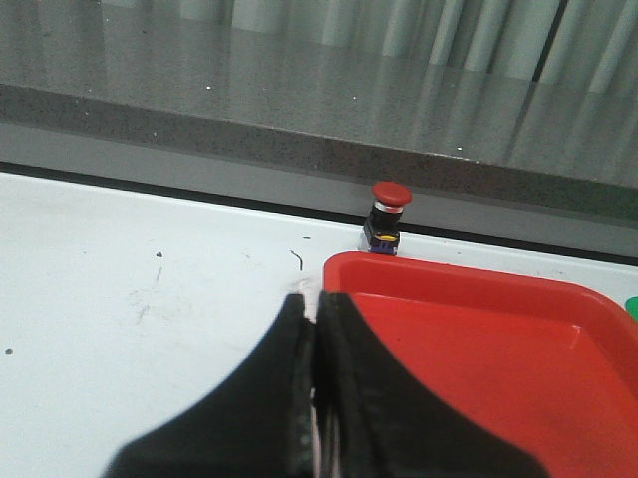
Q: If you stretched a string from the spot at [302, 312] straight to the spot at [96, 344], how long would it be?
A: Looks like 27.1 centimeters.
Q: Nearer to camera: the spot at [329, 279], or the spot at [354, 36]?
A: The spot at [329, 279] is closer to the camera.
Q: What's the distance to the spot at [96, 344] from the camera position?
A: Roughly 33.0 centimeters.
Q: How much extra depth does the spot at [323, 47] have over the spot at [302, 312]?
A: The spot at [323, 47] sits 94.8 centimeters further back.
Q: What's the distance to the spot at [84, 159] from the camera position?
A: Somewhere near 52.4 centimeters.
